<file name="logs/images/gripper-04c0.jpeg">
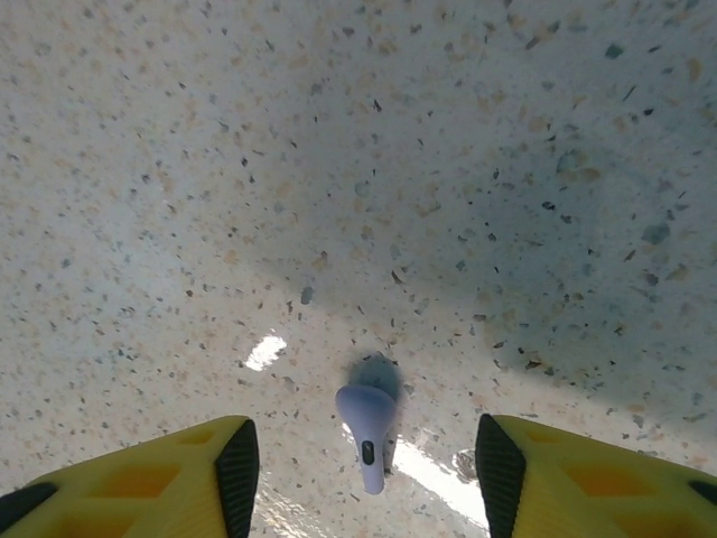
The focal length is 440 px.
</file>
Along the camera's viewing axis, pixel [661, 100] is 8.9 centimeters out.
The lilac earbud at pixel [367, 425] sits 11.1 centimeters from the camera.
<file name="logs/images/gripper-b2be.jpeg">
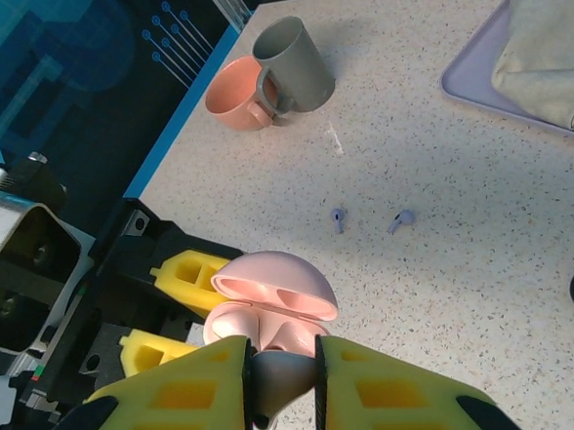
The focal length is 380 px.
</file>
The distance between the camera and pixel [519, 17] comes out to 42.5 centimeters.
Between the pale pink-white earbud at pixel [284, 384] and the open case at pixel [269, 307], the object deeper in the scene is the open case.
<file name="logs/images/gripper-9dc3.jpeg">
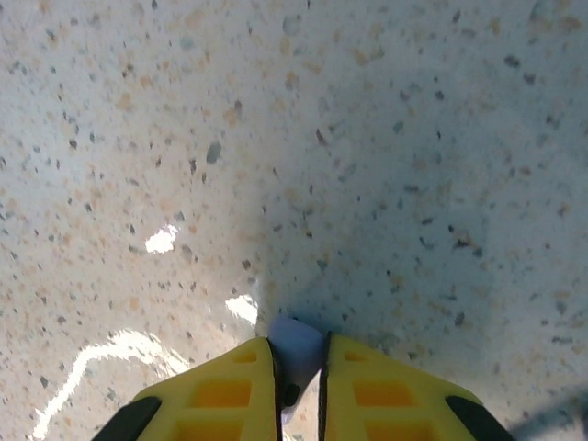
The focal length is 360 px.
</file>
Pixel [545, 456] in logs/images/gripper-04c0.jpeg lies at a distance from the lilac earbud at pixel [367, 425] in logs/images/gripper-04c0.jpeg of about 5.1 centimeters.
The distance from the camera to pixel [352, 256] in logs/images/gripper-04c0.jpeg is 11.7 centimeters.
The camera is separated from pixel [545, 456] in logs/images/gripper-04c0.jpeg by 6.9 centimeters.
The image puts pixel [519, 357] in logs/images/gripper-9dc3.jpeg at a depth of 8.4 centimeters.
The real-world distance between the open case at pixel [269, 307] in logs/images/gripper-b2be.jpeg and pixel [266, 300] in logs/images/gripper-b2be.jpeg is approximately 0.3 centimeters.
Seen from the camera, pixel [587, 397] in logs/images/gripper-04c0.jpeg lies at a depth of 10.3 centimeters.
